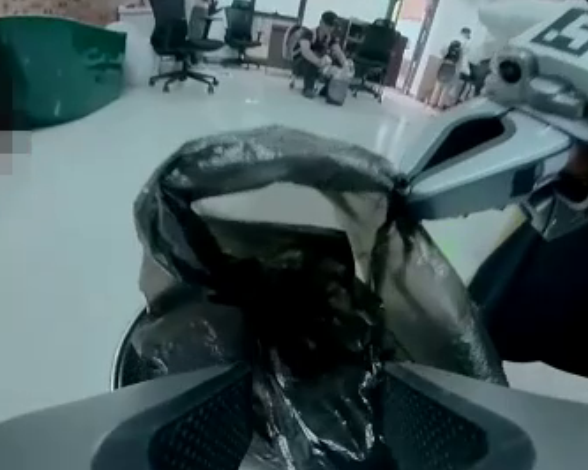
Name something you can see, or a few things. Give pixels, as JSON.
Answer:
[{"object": "basket", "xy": [136, 347]}]

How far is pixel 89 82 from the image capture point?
1.377m

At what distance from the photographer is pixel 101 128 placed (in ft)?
4.373

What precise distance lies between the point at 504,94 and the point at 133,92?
2.682 m

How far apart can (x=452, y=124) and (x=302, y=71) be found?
3105 mm

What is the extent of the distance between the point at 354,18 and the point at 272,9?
5.026ft

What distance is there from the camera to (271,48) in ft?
12.339

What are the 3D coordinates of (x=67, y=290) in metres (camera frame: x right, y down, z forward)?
(-0.558, 0.133, 0.548)

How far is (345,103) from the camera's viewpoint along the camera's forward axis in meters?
2.823

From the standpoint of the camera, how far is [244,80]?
2979 mm

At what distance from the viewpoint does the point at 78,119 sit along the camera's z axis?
1.398 m

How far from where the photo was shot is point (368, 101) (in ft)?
10.886

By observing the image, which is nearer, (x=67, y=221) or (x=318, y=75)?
(x=67, y=221)

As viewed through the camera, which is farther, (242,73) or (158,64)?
(242,73)

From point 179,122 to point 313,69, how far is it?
6.138ft

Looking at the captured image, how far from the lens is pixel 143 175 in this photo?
3.245ft

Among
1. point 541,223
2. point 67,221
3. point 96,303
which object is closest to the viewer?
point 541,223

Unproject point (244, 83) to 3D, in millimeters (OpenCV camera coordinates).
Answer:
(-568, -1686, 2755)
